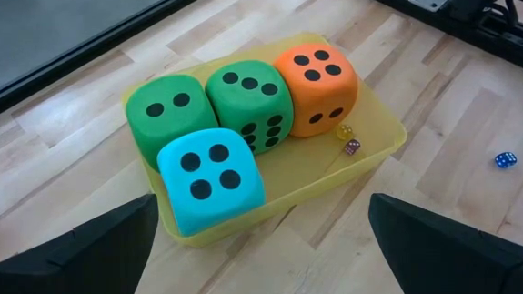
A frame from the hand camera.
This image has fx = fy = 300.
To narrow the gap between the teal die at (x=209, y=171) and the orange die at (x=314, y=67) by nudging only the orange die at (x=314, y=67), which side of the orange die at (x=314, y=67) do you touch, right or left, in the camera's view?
right
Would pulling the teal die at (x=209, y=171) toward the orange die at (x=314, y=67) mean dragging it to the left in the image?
no
